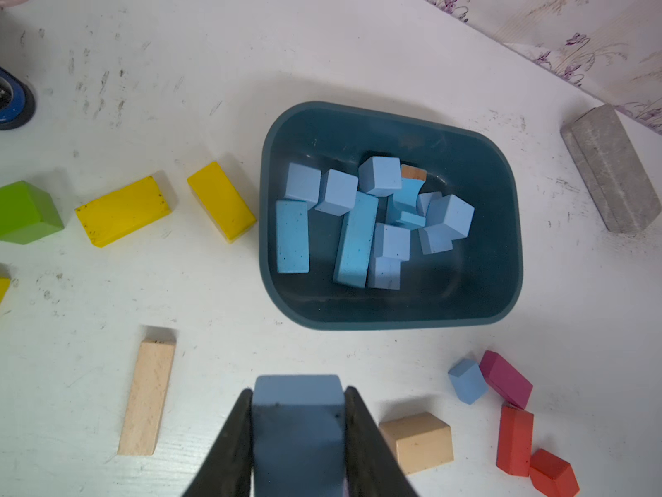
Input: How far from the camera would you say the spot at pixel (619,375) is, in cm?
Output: 42.0
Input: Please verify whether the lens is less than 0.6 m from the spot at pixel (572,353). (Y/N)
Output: Y
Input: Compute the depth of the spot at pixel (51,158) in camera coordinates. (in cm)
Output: 19.6
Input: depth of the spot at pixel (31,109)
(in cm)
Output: 19.3
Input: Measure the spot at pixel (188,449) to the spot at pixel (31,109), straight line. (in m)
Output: 0.283
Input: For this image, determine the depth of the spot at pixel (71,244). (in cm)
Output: 19.7
